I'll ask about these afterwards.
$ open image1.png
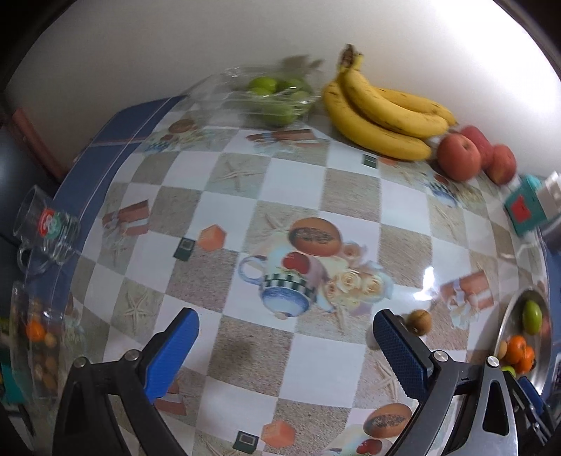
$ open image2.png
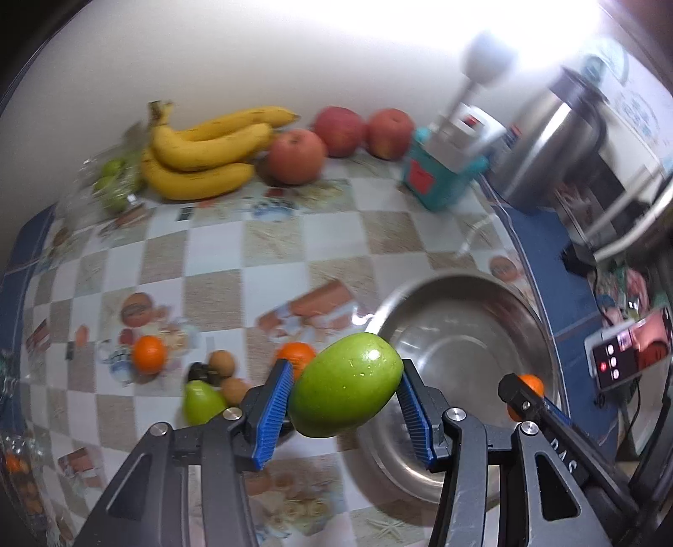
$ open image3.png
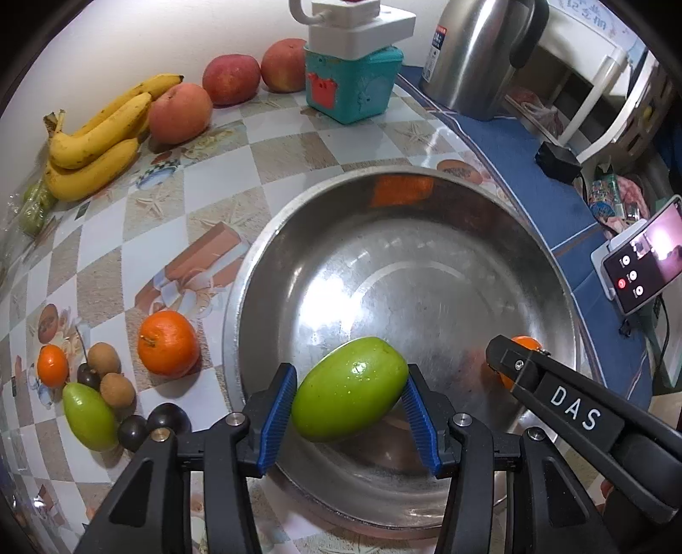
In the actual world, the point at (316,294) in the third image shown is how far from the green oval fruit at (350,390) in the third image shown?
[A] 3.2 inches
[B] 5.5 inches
A
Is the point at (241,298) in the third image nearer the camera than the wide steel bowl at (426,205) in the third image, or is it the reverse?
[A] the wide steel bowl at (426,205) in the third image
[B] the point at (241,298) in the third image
B
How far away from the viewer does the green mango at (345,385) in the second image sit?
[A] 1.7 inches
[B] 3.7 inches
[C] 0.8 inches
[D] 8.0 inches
B
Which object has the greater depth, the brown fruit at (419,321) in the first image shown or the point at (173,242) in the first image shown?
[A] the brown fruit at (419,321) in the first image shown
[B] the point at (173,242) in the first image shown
B
